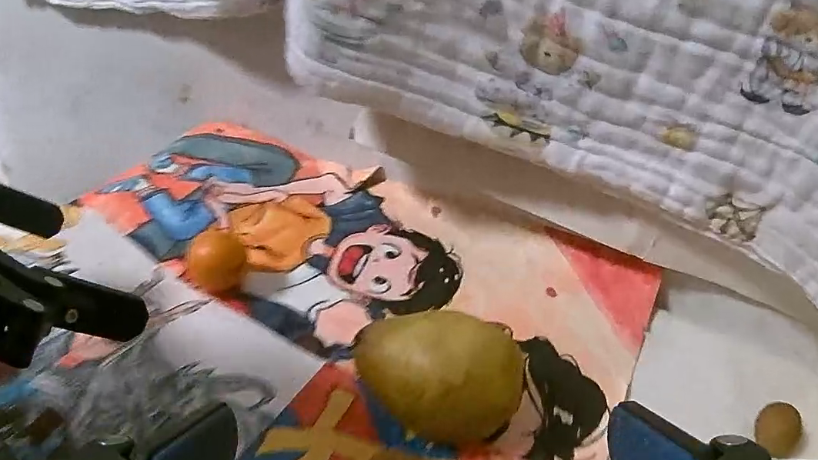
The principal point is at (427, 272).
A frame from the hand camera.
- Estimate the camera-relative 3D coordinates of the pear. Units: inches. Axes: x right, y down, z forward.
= (0.3, 1.7, 8.8)
